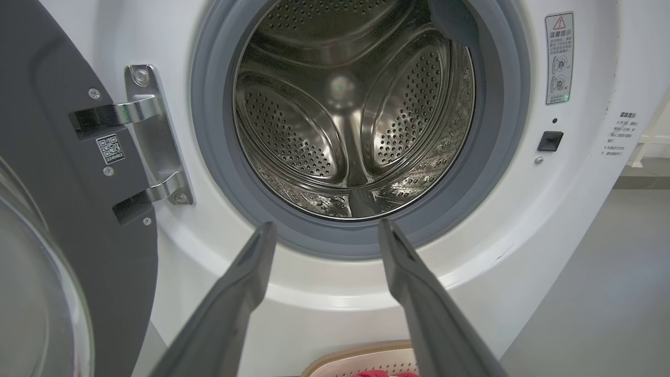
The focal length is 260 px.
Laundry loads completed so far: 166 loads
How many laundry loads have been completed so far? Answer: 166 loads
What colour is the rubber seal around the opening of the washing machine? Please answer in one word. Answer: Grey
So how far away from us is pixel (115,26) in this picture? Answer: about 18.5 centimeters
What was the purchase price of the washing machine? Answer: The photo does not show what the washing machine cost, so its price cannot be determined.
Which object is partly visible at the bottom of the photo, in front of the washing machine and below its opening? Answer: A basket holding something red
